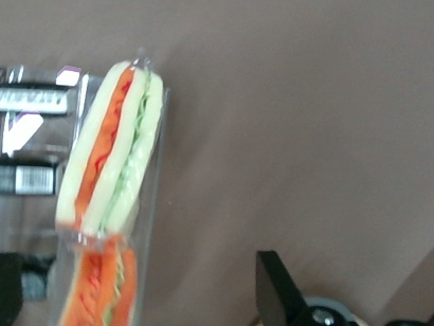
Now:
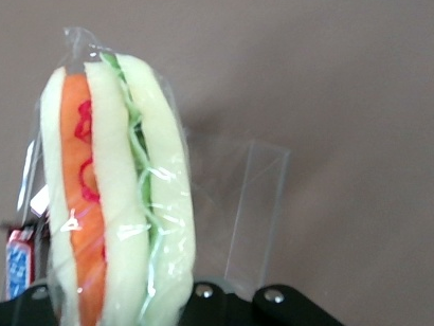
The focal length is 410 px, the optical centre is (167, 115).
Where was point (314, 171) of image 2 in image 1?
[211, 113]
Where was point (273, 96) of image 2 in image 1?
[171, 49]
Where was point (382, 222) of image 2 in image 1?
[271, 152]
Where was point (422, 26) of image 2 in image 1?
out of view
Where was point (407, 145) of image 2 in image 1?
[287, 84]
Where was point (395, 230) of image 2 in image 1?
[281, 157]
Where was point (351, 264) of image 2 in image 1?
[247, 190]
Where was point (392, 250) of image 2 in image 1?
[280, 175]
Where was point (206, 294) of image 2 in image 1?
on the gripper
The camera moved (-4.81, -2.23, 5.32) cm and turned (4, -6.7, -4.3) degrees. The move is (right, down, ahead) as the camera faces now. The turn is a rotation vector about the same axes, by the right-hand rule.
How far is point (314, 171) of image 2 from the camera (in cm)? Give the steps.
Match in image 1: (211, 113)
Lens distortion: small
With the camera's turn undone = (211, 113) rotated by (-4, 6.7, 4.3) degrees = (259, 147)
Parallax in x = 259 - 314 = -55 px
Pixels from centre = 259 - 167 = 92 px
Depth = (focal length * move right - pixels from centre * move ahead) / parallax = (410 * (-4.81) - 92 * 5.32) / (-55) = (-1972.1 - 489.44) / (-55) = -2461.54 / (-55) = 44.8 cm
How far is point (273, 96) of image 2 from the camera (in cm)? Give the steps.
Match in image 1: (171, 49)
Lens distortion: small
With the camera's turn undone = (171, 49) rotated by (-4, 6.7, 4.3) degrees = (223, 80)
Parallax in x = 223 - 273 = -50 px
Pixels from centre = 223 - 167 = 56 px
Depth = (focal length * move right - pixels from centre * move ahead) / parallax = (410 * (-4.81) - 56 * 5.32) / (-50) = (-1972.1 - 297.92) / (-50) = -2270.02 / (-50) = 45.4 cm
